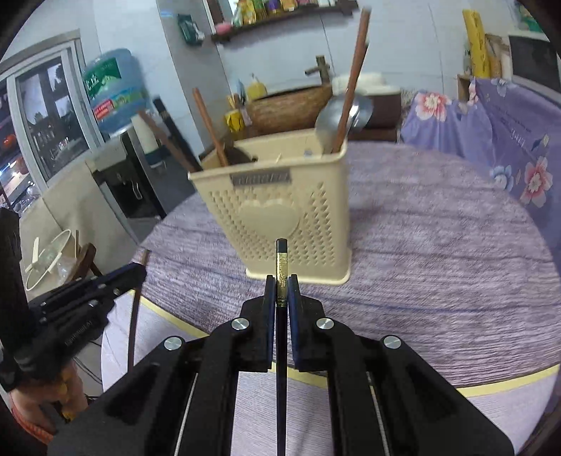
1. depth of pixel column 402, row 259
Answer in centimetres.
23.5 cm
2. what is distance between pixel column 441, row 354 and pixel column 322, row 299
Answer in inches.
5.7 in
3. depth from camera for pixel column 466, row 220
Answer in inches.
9.4 in
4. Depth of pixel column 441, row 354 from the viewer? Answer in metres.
0.137 m
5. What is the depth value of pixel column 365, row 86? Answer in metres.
0.515 m
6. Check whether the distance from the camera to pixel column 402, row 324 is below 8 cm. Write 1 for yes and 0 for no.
0
